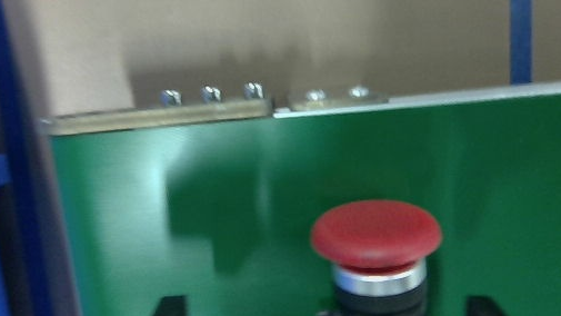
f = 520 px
Q1. How far is the fingertip position from the red-capped button seen at column 361, row 235? I need it in cm.
A1. roughly 3.1 cm

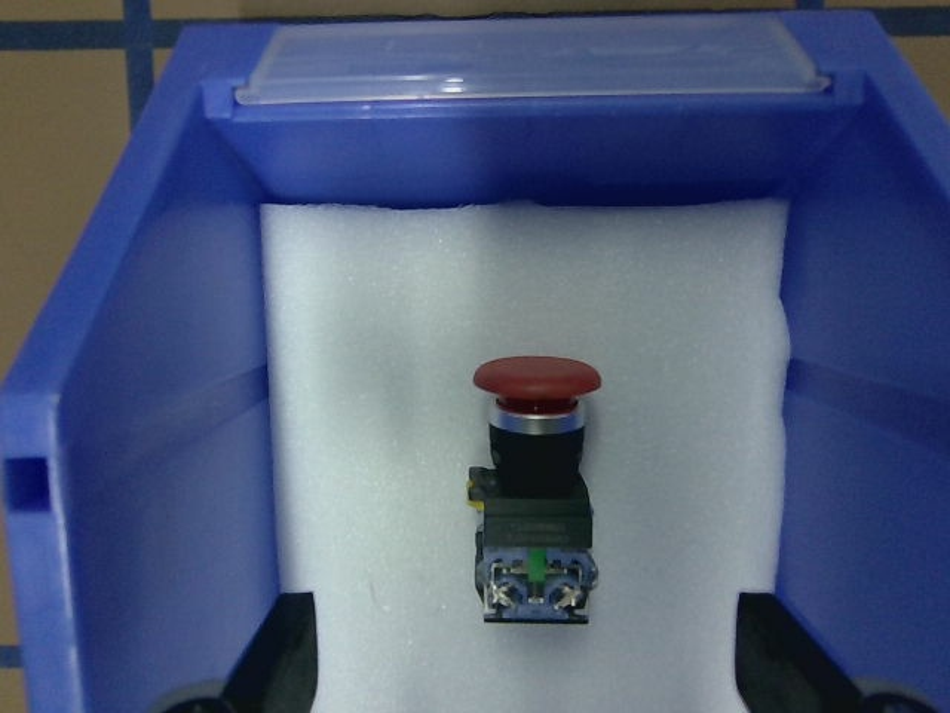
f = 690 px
Q2. How far is the fingertip position from the red-capped button seen at column 532, row 385? I need it in cm.
A2. roughly 6.1 cm

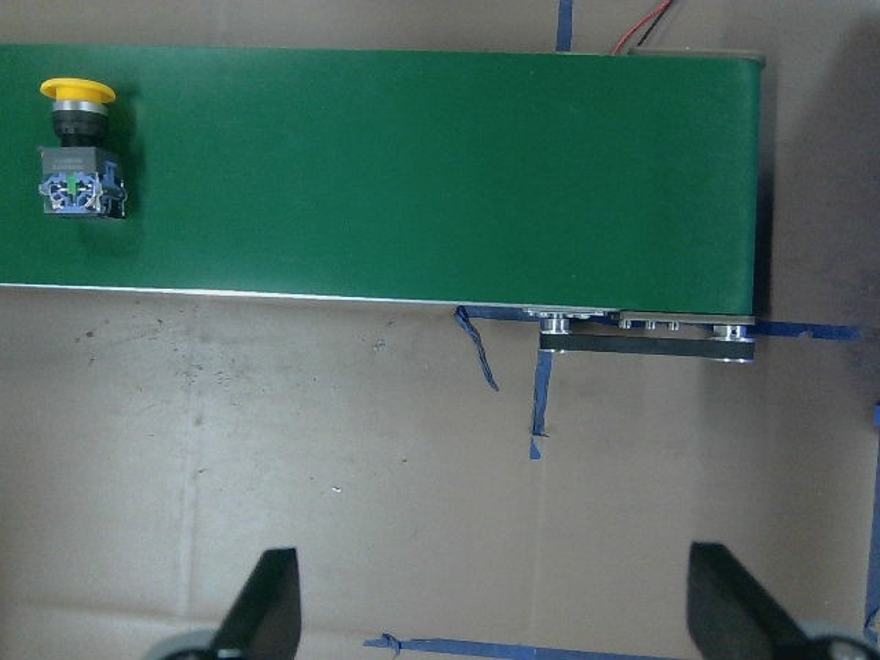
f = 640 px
Q3. How far is the fingertip position from the yellow-capped button seen at column 57, row 88? I need it in cm.
A3. roughly 37.5 cm

